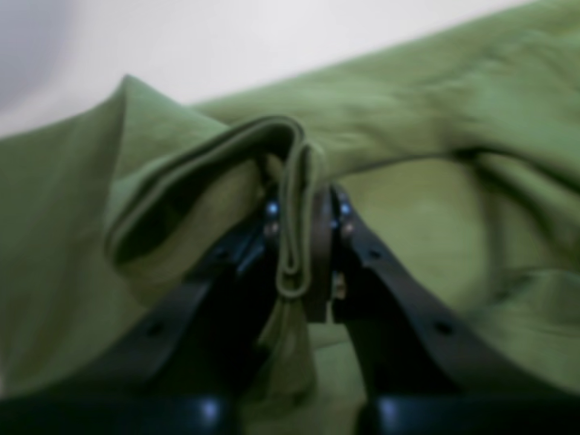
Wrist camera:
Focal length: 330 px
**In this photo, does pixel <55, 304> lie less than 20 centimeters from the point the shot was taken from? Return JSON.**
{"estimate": true}

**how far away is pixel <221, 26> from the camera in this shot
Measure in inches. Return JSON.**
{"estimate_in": 7.7}

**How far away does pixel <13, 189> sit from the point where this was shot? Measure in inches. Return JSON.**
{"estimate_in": 6.6}

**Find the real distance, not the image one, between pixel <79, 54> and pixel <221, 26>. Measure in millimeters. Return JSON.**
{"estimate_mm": 84}

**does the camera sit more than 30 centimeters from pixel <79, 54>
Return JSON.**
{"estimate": false}

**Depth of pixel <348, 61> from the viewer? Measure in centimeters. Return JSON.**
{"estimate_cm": 19.0}

